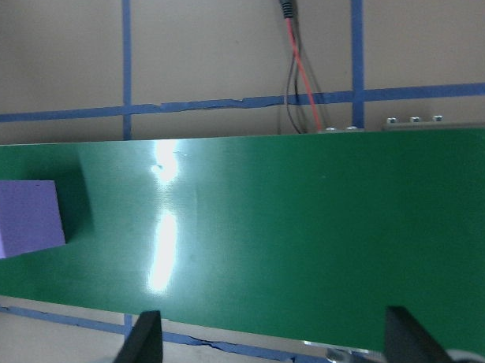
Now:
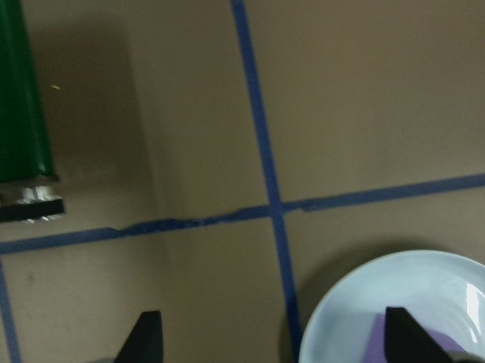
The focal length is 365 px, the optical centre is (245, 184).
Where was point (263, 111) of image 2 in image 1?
out of view
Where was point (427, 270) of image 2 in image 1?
out of view
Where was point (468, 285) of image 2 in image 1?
out of view
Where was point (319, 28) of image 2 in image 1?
out of view
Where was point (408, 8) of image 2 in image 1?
out of view
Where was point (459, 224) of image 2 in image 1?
out of view
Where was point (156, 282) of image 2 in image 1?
out of view
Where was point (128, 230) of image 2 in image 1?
out of view
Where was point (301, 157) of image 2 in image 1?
out of view
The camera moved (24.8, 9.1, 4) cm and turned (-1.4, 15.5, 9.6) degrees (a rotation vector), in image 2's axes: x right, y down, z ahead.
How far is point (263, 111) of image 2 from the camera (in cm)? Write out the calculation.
Match in image 1: out of view, so can't triangulate
Depth ≈ 29.2 cm
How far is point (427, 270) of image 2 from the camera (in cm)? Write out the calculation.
Match in image 1: out of view, so can't triangulate
Depth ≈ 29.3 cm
